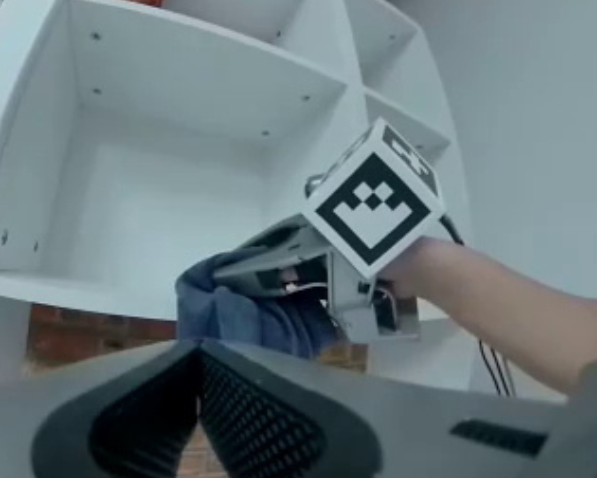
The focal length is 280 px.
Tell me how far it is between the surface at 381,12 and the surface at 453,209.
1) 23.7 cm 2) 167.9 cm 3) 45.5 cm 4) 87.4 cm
3)

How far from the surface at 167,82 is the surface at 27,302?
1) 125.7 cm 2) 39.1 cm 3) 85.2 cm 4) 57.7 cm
2)

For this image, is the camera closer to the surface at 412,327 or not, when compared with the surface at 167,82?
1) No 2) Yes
2)

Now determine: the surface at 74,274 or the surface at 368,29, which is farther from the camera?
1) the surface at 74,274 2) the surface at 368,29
2)

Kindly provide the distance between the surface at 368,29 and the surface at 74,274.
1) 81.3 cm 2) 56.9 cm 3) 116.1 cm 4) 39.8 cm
1)

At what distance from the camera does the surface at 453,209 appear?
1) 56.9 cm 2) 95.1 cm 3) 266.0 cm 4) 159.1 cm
1)

